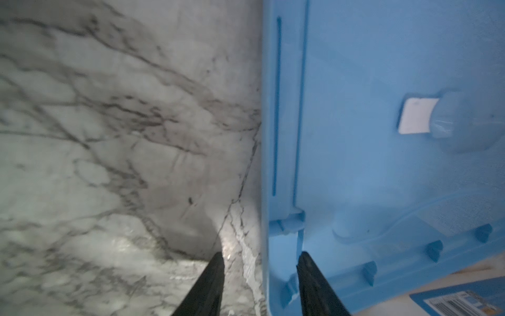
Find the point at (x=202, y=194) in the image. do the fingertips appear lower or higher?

lower

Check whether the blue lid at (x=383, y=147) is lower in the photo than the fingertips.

no

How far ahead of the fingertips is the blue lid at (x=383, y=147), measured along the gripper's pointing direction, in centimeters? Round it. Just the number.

3

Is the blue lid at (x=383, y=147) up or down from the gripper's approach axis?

up

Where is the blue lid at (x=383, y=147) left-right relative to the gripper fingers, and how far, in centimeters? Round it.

right: 7

